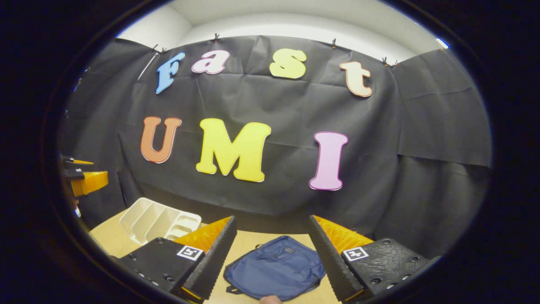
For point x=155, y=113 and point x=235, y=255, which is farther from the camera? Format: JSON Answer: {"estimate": "point x=155, y=113"}
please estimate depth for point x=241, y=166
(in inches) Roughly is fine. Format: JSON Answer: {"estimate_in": 27}
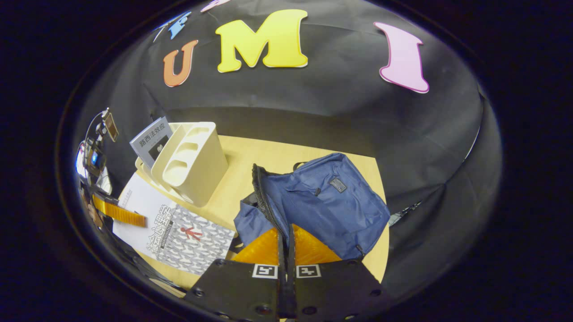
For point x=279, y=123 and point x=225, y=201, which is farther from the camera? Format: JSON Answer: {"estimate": "point x=279, y=123"}
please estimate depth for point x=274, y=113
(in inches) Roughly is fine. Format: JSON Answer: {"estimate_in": 19}
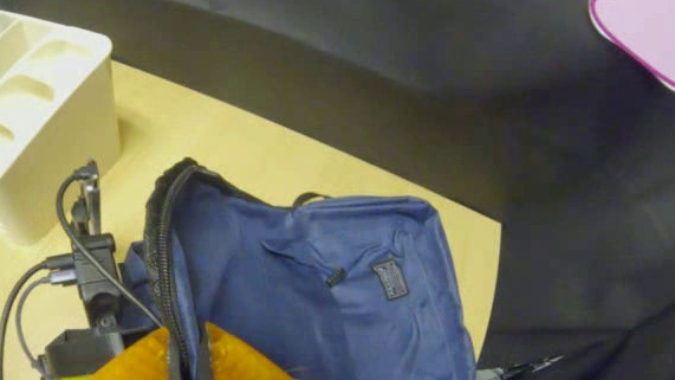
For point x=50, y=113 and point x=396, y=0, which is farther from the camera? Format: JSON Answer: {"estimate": "point x=396, y=0"}
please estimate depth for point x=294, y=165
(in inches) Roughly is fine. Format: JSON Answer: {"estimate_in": 21}
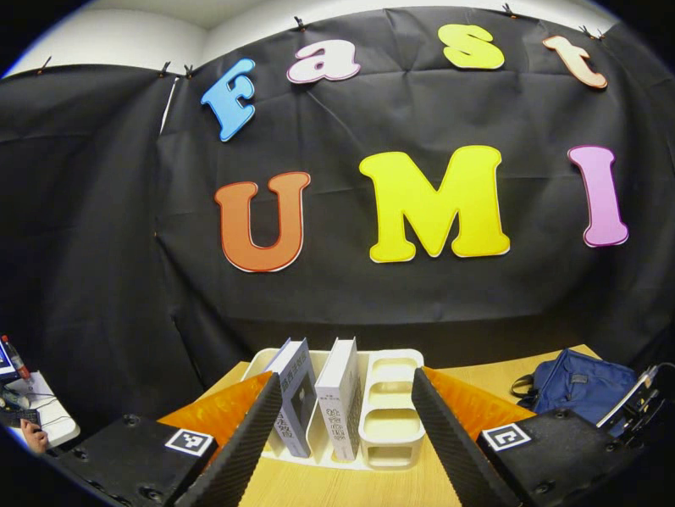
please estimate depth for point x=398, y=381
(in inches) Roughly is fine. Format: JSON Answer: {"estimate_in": 15}
